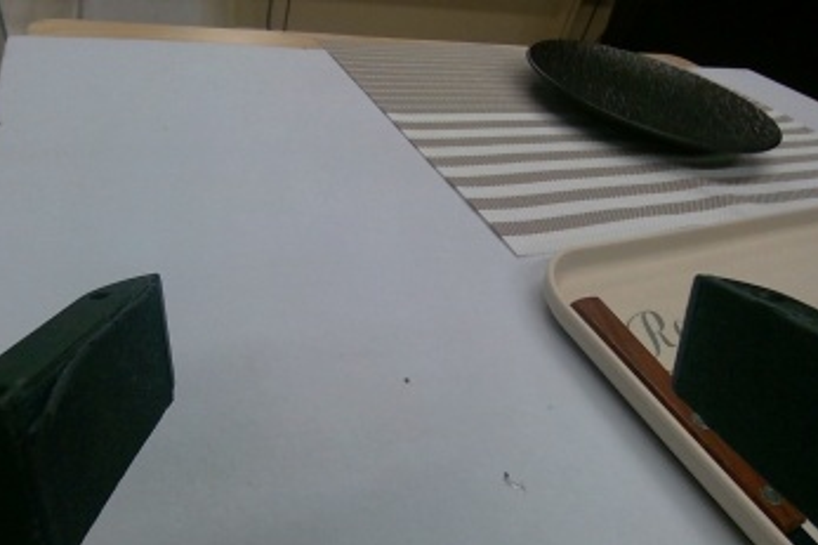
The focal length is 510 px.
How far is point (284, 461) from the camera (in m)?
0.153
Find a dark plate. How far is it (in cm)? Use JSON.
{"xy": [637, 88], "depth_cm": 46.1}
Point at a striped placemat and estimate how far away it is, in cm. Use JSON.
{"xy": [566, 182], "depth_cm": 32.0}
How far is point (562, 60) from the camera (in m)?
0.460
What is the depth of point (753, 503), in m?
0.155
